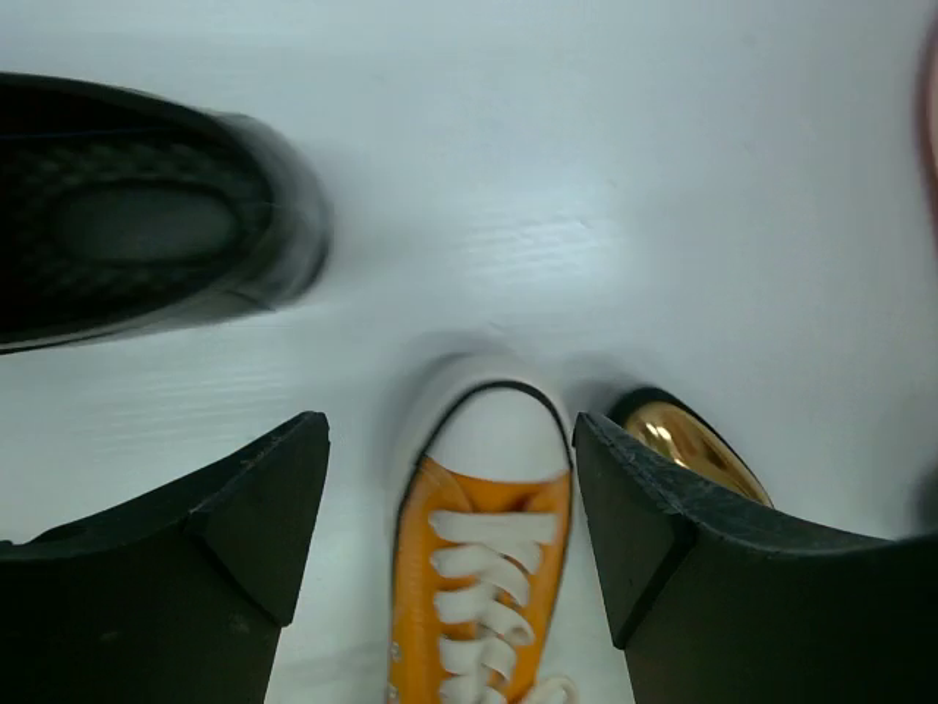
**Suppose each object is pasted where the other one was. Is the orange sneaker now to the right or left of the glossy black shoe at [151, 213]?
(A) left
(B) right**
(A)

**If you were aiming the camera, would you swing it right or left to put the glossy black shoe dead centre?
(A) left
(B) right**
(A)

